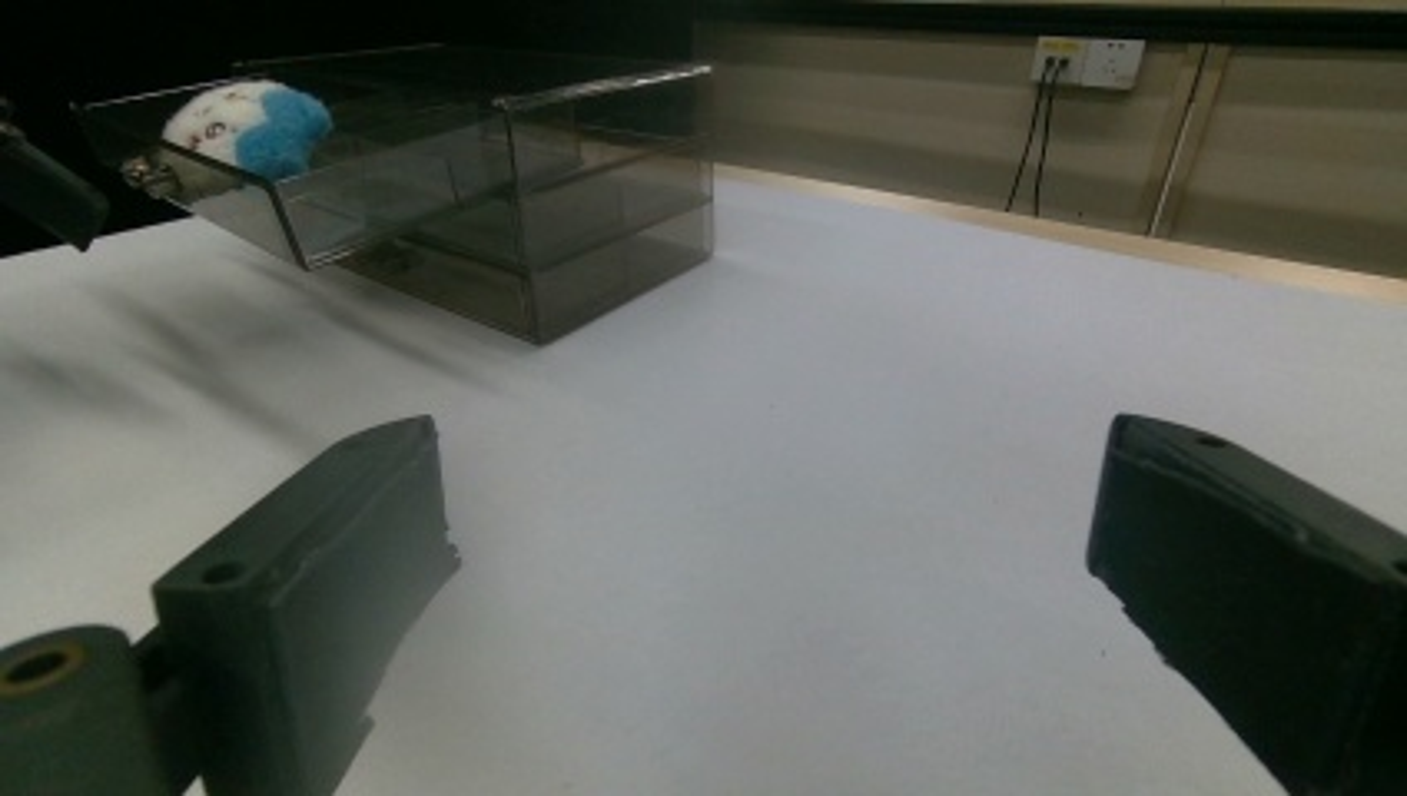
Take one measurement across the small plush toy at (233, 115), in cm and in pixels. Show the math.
Physical size ≈ 5.5 cm
Edges: (189, 100), (314, 145)
Size in the image = √((314 − 189)² + (145 − 100)²) = 133 px
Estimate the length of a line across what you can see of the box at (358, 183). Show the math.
Physical size ≈ 29.4 cm
Edges: (106, 165), (712, 210)
Size in the image = √((712 − 106)² + (210 − 165)²) = 608 px
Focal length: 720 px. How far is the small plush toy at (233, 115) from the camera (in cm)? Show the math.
Distance from the camera = focal length × physical size ÷ size in the image = 720 × 5.5 ÷ 133 = 29.8 cm
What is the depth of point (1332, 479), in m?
0.237
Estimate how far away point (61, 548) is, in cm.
22.1
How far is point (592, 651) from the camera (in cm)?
18.3
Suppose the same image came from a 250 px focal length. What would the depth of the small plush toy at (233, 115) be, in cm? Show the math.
Distance from the camera = focal length × physical size ÷ size in the image = 250 × 5.5 ÷ 133 = 10.3 cm
